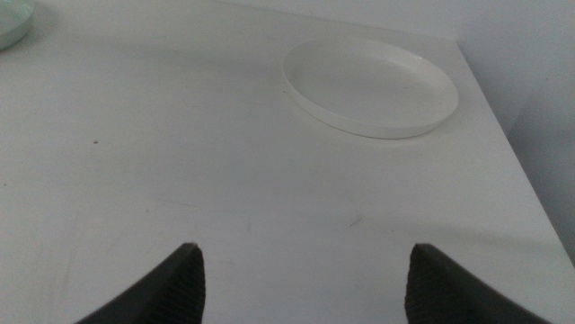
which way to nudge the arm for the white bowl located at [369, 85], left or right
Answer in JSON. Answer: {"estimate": "right"}
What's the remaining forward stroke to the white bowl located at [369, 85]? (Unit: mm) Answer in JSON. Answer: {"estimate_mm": 349}
